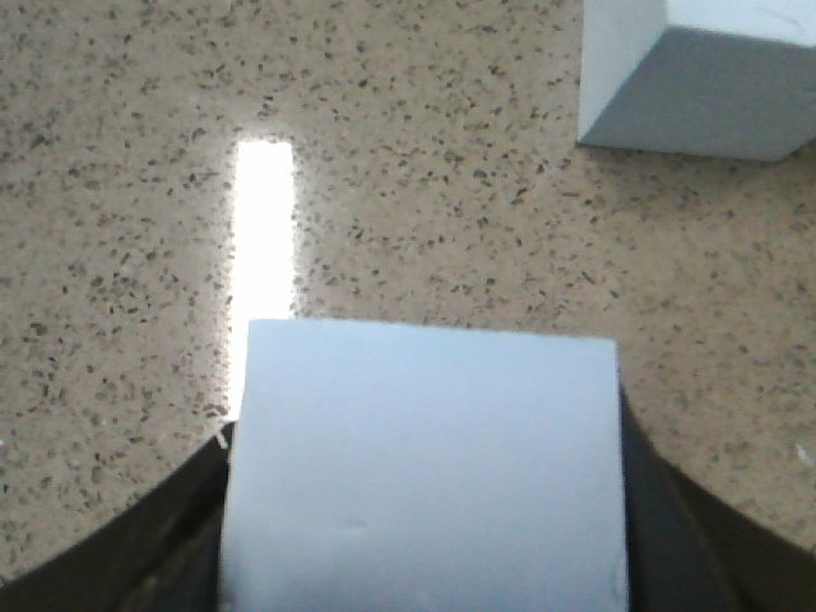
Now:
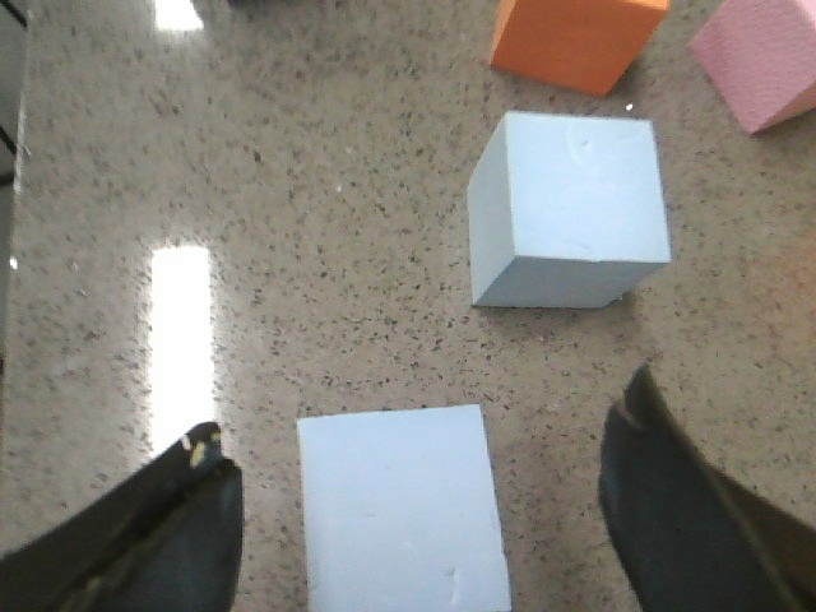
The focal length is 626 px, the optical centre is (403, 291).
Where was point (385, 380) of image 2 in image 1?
[438, 239]
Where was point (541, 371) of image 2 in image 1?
[672, 247]
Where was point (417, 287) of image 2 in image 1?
[497, 111]
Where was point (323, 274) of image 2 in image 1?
[362, 82]
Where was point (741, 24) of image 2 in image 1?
out of view
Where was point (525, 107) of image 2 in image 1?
out of view
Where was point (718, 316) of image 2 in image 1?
out of view
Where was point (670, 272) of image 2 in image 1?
out of view
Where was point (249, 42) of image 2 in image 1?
out of view
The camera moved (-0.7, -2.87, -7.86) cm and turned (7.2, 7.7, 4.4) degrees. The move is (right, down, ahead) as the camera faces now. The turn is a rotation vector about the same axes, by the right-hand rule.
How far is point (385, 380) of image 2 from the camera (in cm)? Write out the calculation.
In image 1: (438, 239)
Lens distortion: small
With the camera's turn undone = (438, 239) rotated by (-7.2, -7.7, -4.4) degrees = (353, 319)
Parallax in y = 319 − 380 = -61 px
Pixels from centre = 319 − 291 = 28 px
Depth = (focal length × move down − pixels from centre × move ahead) / parallax = (626 × (-2.87) − 28 × (-7.86)) / (-61) = (-1796.62 − (-220.08)) / (-61) = -1576.54 / (-61) = 25.8 cm
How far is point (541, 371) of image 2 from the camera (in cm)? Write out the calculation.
In image 1: (672, 247)
Lens distortion: small
With the camera's turn undone = (672, 247) rotated by (-7.2, -7.7, -4.4) degrees = (576, 310)
Parallax in y = 310 − 371 = -61 px
Pixels from centre = 310 − 291 = 19 px
Depth = (focal length × move down − pixels from centre × move ahead) / parallax = (626 × (-2.87) − 19 × (-7.86)) / (-61) = (-1796.62 − (-149.34)) / (-61) = -1647.28 / (-61) = 27.0 cm
